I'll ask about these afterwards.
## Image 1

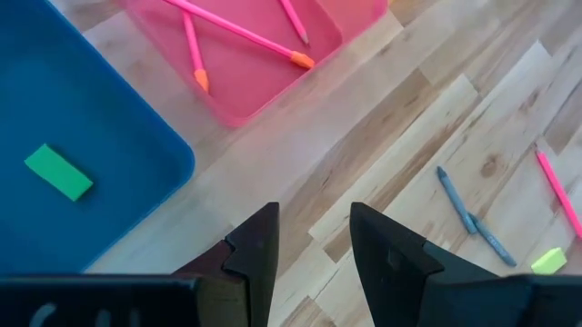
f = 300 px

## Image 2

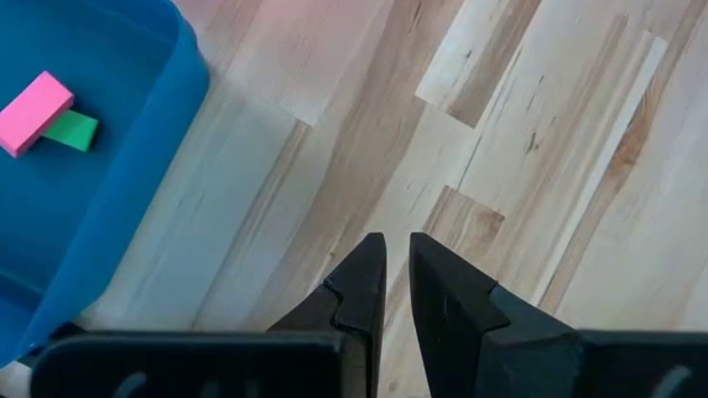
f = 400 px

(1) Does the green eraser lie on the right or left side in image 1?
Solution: Left.
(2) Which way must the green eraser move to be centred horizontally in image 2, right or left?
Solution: Right.
